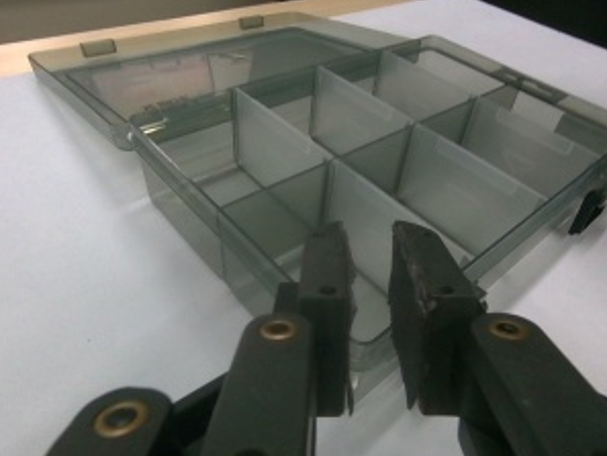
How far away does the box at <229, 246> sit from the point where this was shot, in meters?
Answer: 0.139 m, roughly.
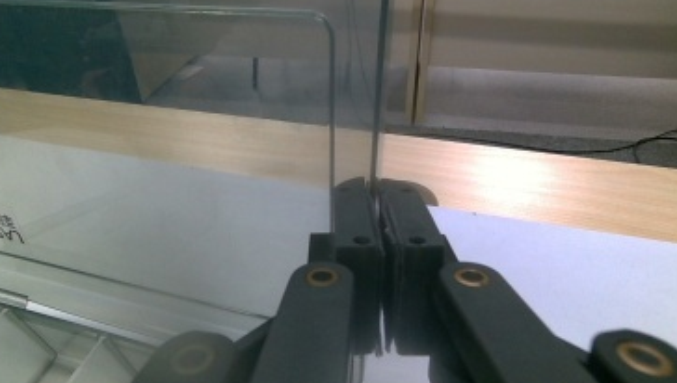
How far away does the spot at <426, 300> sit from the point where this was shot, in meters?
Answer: 0.078 m, roughly.
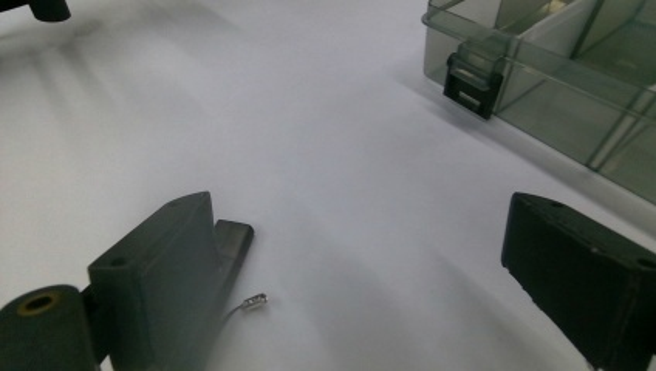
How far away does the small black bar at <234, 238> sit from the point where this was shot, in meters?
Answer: 0.135 m, roughly.
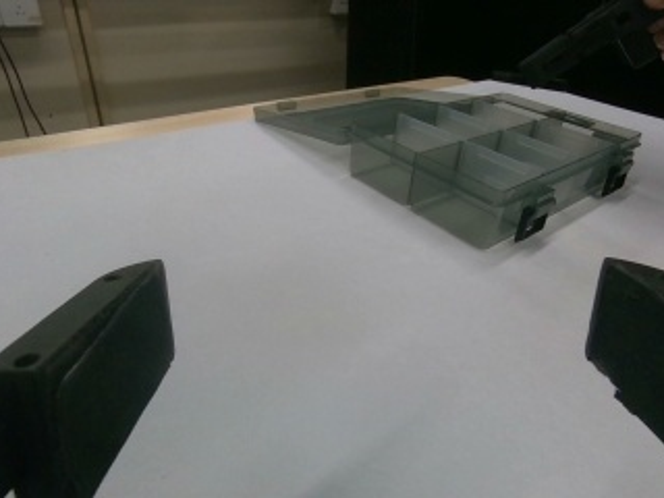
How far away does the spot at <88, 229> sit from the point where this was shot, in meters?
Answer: 0.261 m, roughly.
